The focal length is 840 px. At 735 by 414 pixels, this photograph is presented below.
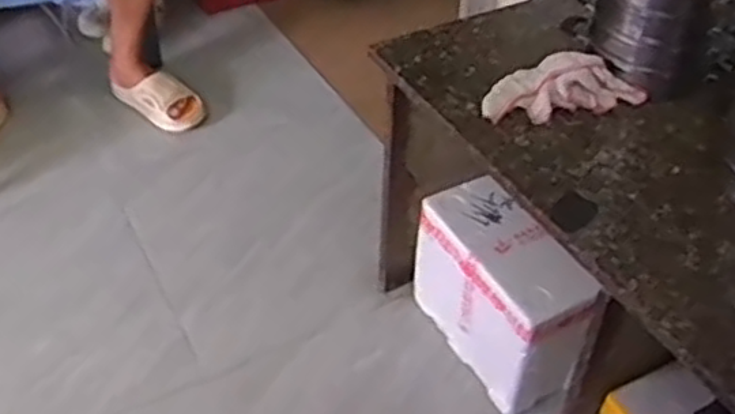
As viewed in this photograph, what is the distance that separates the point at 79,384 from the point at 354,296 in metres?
0.502

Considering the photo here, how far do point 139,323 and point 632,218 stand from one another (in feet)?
2.874

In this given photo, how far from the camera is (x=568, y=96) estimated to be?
1.173 m

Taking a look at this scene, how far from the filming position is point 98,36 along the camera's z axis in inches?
85.77

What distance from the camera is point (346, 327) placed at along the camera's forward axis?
1.515 metres

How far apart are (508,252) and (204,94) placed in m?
0.974

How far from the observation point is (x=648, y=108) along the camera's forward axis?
3.912 ft

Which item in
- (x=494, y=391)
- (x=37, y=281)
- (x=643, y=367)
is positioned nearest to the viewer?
(x=643, y=367)

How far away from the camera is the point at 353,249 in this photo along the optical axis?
1668 millimetres

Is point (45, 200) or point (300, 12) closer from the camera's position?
point (45, 200)

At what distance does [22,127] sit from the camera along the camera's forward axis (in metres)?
1.845

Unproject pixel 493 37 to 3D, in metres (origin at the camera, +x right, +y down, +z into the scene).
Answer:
(0.197, -0.267, 1.312)

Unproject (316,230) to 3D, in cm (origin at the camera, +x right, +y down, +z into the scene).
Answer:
(-10.7, 4.8, 174.5)

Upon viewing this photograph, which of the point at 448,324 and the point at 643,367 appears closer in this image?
the point at 643,367

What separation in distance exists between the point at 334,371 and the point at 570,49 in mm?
664

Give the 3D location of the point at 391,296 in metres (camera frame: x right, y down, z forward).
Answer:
(0.043, 0.163, 1.552)

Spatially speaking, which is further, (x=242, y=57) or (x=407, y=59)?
(x=242, y=57)

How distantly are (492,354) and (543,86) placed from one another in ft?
1.453

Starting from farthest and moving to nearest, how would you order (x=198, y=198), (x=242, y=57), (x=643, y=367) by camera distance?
(x=242, y=57) → (x=198, y=198) → (x=643, y=367)

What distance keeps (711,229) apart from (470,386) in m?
0.555

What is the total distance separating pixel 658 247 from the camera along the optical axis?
0.995 m

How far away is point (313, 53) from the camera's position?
84.80 inches

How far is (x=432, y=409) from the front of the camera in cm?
142.0
